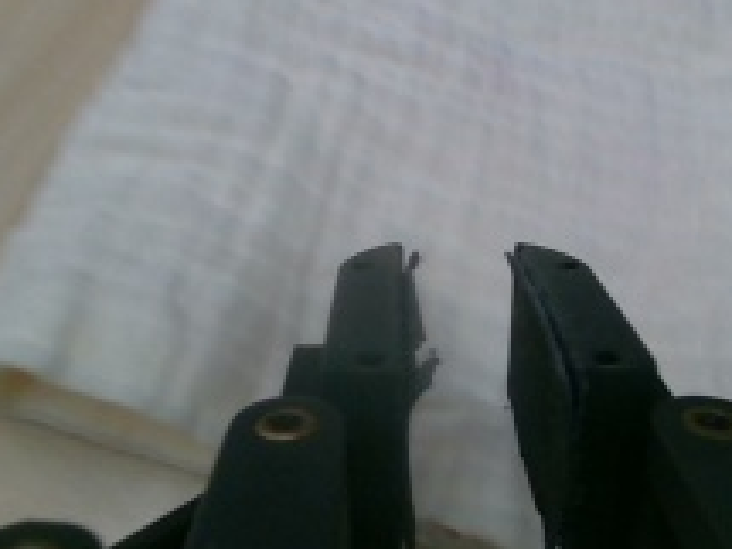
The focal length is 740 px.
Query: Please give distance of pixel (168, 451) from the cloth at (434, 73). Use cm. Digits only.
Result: 10.0
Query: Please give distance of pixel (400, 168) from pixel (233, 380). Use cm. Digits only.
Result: 6.2
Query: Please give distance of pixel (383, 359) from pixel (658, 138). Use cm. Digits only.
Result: 11.9
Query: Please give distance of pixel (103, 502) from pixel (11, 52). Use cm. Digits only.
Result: 9.8
